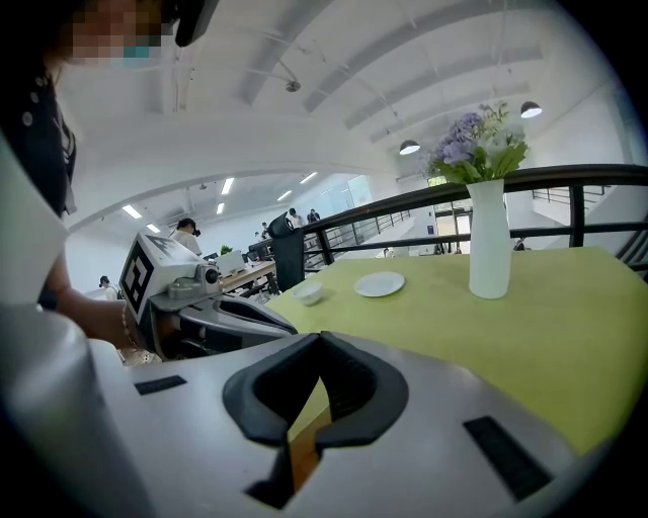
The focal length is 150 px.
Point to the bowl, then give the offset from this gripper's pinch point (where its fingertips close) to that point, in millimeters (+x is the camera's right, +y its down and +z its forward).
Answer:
[307,292], offset (-36, 68, 353)

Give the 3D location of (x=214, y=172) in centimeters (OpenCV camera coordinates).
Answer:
(-148.7, -113.0, 171.3)

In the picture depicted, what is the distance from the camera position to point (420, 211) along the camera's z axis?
15.934ft

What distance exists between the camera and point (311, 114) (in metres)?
2.773

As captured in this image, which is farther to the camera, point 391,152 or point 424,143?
point 391,152

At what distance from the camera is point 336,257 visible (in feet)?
3.853

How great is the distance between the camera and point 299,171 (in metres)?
2.784

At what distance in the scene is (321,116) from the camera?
2930 millimetres

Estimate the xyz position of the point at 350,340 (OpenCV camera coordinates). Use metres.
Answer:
(0.018, 0.054, 0.087)

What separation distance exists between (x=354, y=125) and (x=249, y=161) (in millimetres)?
3102

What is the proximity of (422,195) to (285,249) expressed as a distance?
0.974m

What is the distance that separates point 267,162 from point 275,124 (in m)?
0.921

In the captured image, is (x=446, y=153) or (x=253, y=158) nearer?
(x=446, y=153)

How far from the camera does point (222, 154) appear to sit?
1767 mm

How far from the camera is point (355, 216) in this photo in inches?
32.46

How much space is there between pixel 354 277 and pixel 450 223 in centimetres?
579.4

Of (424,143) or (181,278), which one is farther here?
(424,143)

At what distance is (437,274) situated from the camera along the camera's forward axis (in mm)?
374
